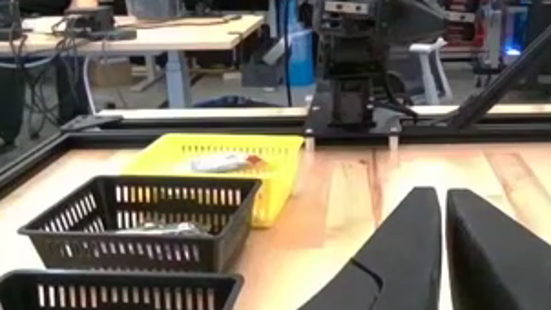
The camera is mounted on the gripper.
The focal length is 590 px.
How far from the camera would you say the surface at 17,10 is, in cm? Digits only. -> 240.3
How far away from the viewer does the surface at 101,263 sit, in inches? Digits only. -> 18.7
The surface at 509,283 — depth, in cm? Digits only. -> 6.6
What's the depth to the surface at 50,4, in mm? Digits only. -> 2560
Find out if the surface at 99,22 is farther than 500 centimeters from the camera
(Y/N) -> N
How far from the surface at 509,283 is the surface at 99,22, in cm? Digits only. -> 230.3
